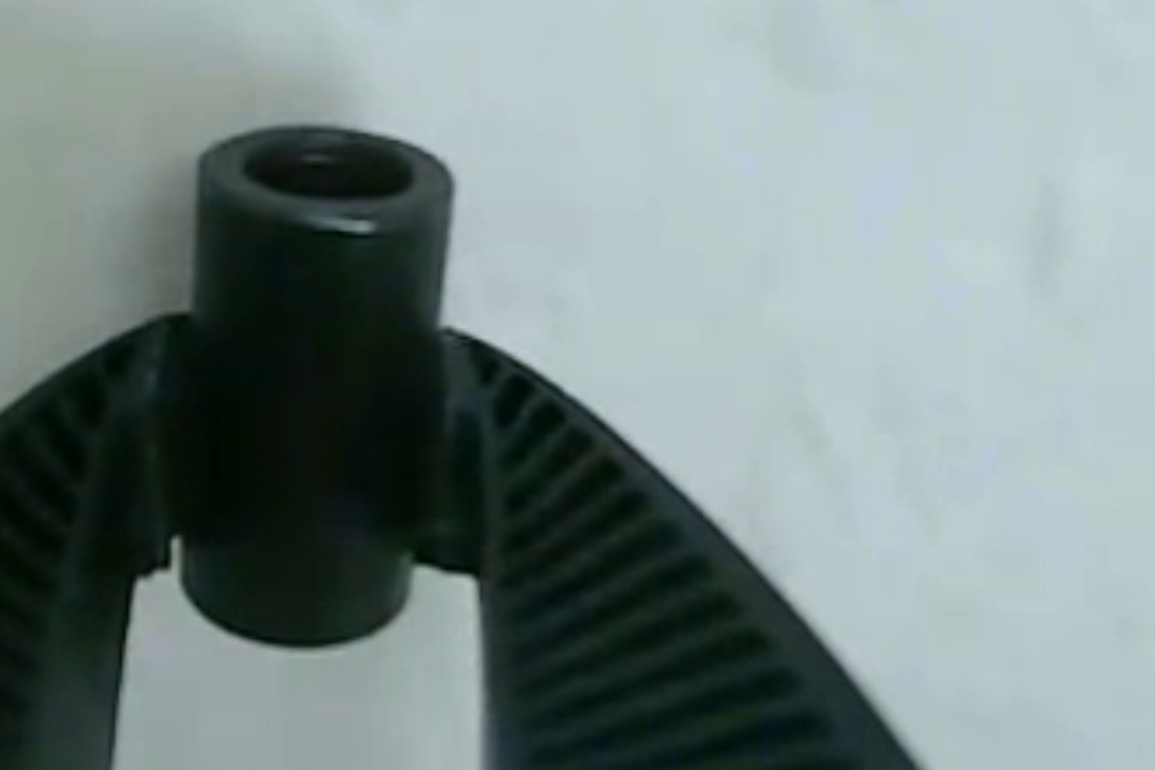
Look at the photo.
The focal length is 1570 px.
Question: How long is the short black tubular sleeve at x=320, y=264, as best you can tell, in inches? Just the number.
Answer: 1.6

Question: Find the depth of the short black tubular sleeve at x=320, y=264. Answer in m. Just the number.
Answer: 0.109

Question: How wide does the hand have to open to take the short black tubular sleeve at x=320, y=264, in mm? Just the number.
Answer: 20

